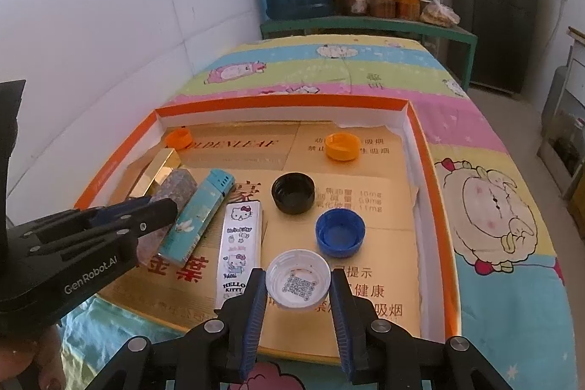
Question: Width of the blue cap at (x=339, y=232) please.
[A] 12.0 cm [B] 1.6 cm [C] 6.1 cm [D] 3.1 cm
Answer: [D]

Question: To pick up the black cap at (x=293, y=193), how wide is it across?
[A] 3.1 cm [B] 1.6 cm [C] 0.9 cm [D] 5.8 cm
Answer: [A]

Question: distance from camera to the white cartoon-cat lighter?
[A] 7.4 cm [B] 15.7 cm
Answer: [B]

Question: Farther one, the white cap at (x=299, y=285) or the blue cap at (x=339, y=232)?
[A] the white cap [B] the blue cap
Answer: [B]

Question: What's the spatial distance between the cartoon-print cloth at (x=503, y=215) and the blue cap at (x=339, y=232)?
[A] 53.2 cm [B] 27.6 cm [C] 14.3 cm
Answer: [C]

